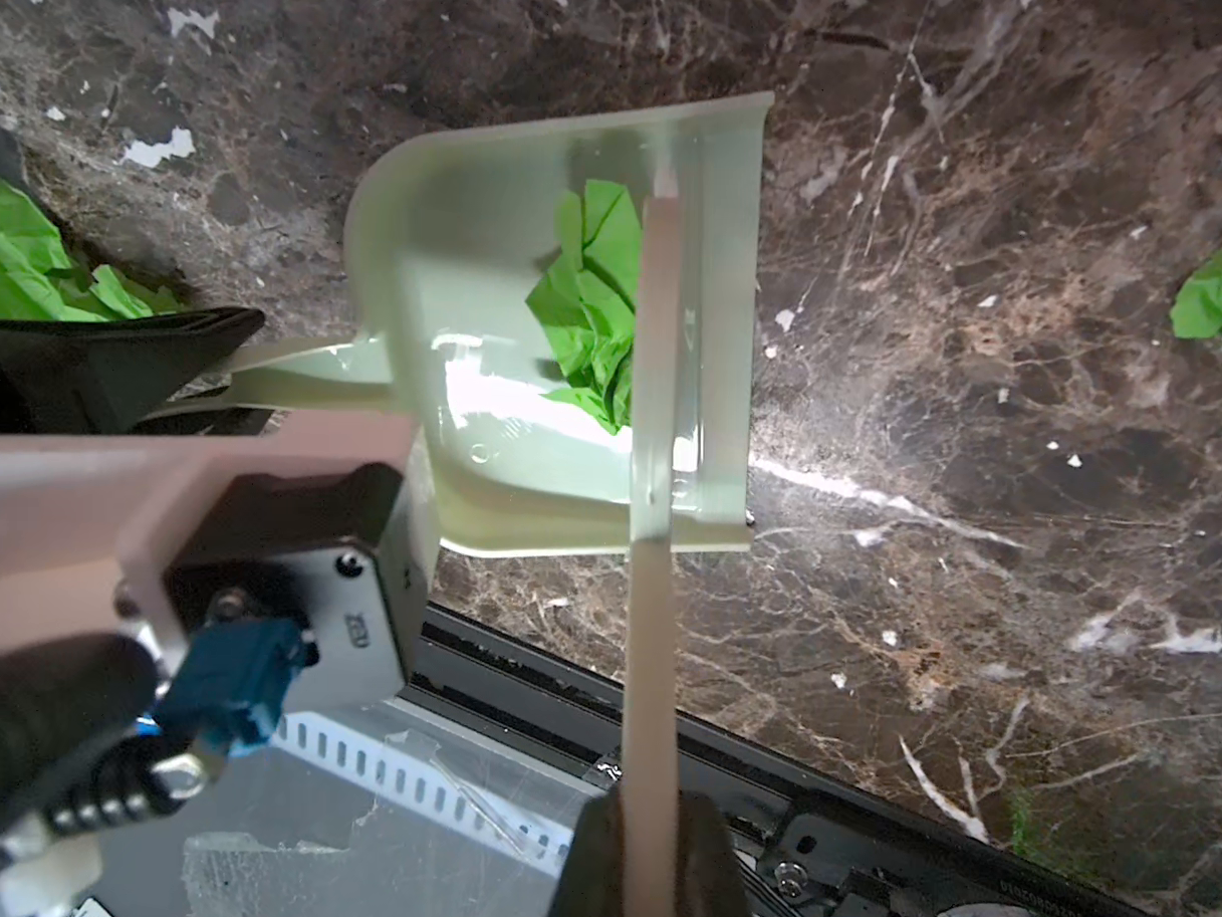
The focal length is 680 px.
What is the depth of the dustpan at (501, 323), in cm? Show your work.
True size ≈ 12.5 cm
Edges: (496, 127), (507, 556)
Apparent size = √((507 - 496)² + (556 - 127)²) = 429 px
Depth = focal length × true size / apparent size = 680 × 12.5 / 429 = 19.8 cm
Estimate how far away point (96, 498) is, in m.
0.113
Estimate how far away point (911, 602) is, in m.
0.234
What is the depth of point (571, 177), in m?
0.193
